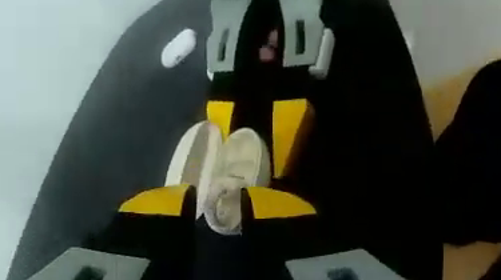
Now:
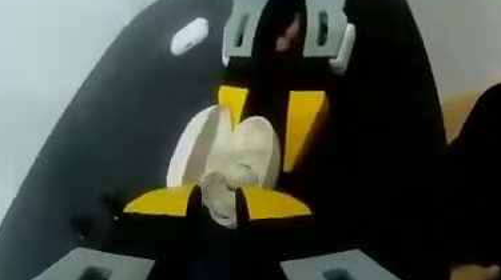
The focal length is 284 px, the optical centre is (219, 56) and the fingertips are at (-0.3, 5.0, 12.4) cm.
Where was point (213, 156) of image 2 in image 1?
[206, 170]
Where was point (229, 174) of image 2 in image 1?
[222, 183]
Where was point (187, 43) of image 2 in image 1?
[177, 55]
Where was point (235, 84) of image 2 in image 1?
[222, 98]
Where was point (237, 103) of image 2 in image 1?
[224, 117]
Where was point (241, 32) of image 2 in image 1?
[223, 47]
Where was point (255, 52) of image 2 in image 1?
[238, 65]
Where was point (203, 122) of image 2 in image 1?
[194, 137]
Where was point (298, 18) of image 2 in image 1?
[276, 28]
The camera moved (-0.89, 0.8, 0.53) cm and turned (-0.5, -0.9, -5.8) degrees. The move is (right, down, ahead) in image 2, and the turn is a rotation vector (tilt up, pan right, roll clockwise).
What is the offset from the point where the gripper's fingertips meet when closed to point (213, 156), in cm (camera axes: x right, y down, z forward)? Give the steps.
Same point in image 1: (206, 170)
Lens distortion: too large to triangulate
Estimated depth: about 14.9 cm
Right of the camera: about -0.3 cm
Down from the camera: about 5.5 cm
Offset = (right, down, depth) - fingertips = (-0.3, 5.5, 14.9) - (-0.3, 5.0, 12.4) = (0.0, 0.5, 2.5) cm
Between the fingers? no
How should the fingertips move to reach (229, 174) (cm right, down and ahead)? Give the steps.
Same point in image 1: (222, 183)
Lens distortion: too large to triangulate
Estimated depth: about 13.8 cm
Right of the camera: about 0.5 cm
Down from the camera: about 6.1 cm
Offset = (right, down, depth) - fingertips = (0.5, 6.1, 13.8) - (-0.3, 5.0, 12.4) = (0.8, 1.1, 1.4) cm
Between the fingers? maybe
